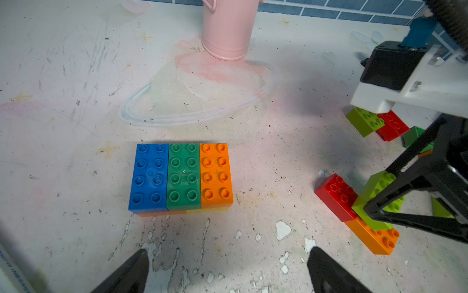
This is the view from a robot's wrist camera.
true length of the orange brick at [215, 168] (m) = 0.064
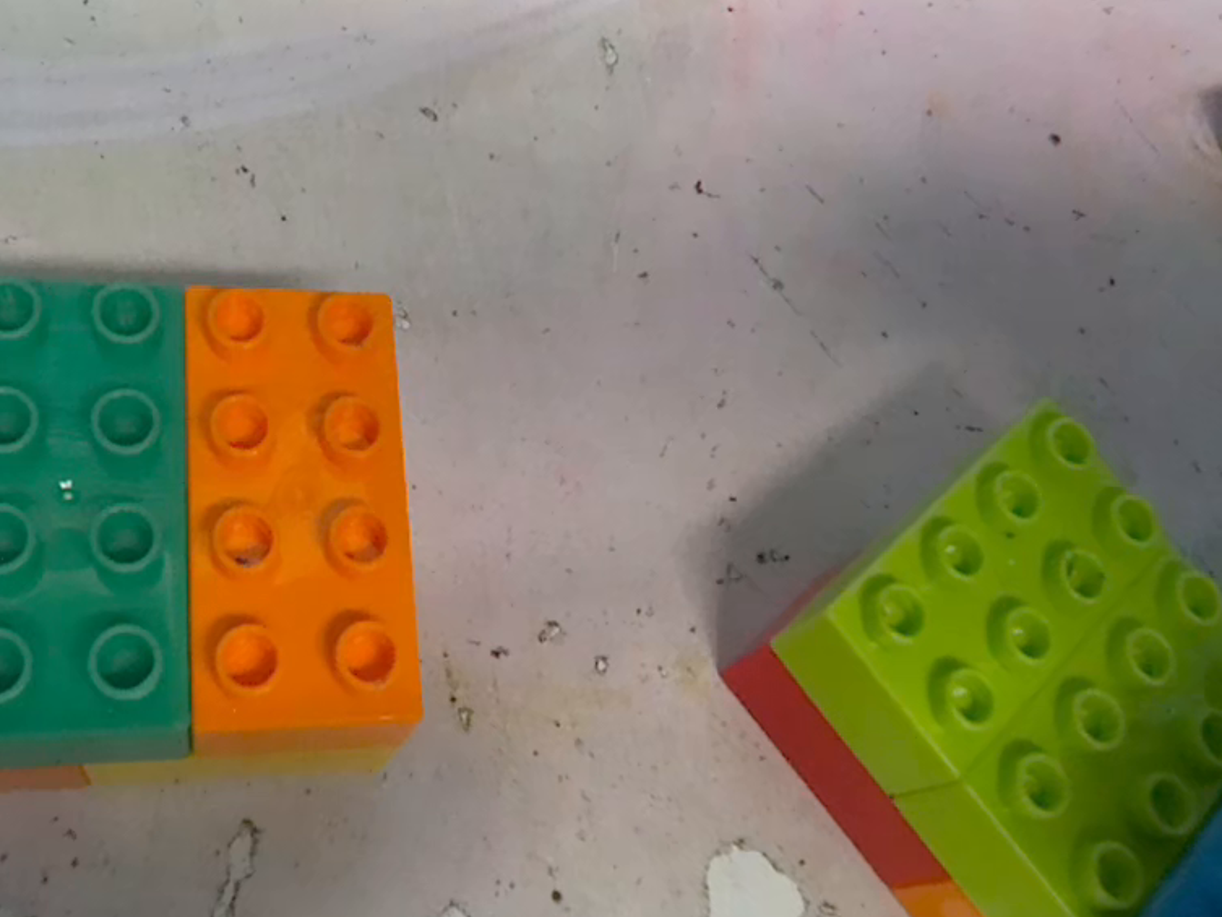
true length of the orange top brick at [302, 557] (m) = 0.065
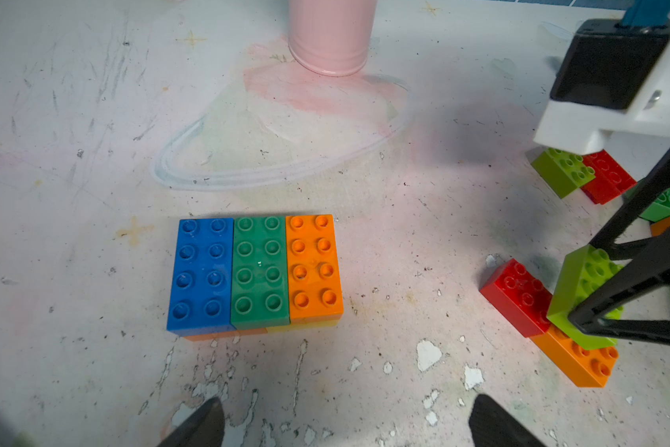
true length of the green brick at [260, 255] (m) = 0.065
